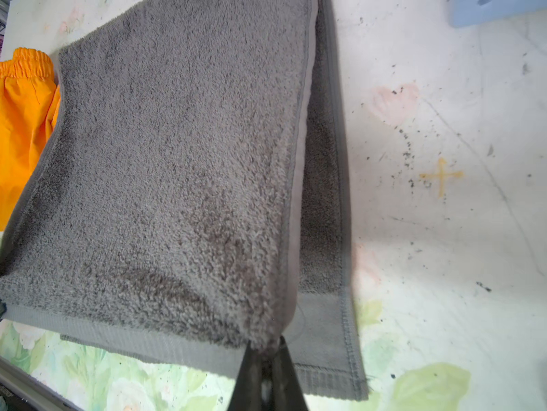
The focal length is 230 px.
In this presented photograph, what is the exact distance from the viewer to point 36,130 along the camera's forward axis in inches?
13.50

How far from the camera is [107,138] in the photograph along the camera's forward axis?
0.216 meters

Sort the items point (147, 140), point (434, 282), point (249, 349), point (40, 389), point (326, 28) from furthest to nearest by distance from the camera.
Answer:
point (40, 389)
point (326, 28)
point (147, 140)
point (434, 282)
point (249, 349)

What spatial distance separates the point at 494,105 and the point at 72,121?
412mm

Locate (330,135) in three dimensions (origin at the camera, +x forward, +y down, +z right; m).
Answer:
(0.204, -0.056, 0.049)

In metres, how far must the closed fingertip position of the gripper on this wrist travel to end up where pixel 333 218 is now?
0.124

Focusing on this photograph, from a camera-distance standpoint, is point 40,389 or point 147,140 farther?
point 40,389

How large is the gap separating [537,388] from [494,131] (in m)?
0.154

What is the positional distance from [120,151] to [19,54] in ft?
1.171

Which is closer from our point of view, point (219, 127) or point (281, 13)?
point (219, 127)

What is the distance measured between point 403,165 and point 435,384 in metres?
0.147

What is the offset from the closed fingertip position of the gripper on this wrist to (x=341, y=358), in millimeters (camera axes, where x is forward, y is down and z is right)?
(85, 57, 57)

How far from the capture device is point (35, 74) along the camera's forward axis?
0.366 m

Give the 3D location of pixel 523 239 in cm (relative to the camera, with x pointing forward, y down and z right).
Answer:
(15.1, 2.0, 16.0)

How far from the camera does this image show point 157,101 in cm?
20.8

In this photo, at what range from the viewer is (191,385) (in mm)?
226

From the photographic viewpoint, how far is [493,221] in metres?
0.158

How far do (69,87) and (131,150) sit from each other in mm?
224

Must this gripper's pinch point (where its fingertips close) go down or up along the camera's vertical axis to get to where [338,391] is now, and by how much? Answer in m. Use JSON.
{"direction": "down", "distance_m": 0.080}

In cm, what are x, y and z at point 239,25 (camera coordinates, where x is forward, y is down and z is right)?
(20.5, -14.5, -3.0)

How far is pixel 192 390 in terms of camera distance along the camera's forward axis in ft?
0.738

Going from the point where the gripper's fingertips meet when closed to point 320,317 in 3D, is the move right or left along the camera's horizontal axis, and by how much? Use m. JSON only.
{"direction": "right", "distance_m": 0.042}

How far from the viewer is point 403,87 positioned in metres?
0.192

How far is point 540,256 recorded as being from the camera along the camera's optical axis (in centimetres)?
14.7

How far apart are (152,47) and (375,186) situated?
0.249 metres

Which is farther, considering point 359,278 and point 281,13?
point 281,13

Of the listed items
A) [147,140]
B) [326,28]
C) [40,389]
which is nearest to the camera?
[147,140]
